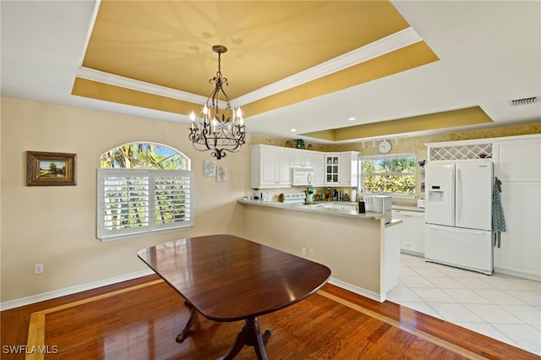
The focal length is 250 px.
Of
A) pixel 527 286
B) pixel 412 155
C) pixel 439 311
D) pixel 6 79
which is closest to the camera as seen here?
pixel 6 79

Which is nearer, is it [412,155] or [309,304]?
[309,304]

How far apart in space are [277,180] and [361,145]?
248 centimetres

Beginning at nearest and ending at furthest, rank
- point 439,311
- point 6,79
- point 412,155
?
point 6,79 → point 439,311 → point 412,155

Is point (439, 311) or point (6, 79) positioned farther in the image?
point (439, 311)

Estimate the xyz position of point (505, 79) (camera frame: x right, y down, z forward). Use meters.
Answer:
(2.09, -0.90, 2.20)

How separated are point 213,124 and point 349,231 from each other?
226cm

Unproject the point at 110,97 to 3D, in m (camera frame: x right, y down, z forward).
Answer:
(-1.94, -1.00, 2.99)

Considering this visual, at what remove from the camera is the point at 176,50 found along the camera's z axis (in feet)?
7.65

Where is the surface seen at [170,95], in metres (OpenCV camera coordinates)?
(-1.40, -1.17, 3.44)

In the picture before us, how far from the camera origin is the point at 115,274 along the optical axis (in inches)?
140

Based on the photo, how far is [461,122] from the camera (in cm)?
407

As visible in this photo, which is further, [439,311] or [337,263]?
[337,263]

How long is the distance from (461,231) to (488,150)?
139cm

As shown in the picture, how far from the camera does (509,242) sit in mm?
3781

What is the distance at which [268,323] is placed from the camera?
101 inches

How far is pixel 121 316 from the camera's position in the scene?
106 inches

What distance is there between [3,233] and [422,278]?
17.9 feet

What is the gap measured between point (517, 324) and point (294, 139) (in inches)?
178

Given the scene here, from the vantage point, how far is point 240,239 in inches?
118

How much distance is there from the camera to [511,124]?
13.0ft

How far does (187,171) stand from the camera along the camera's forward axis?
4160 millimetres

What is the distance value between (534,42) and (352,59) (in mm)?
1231
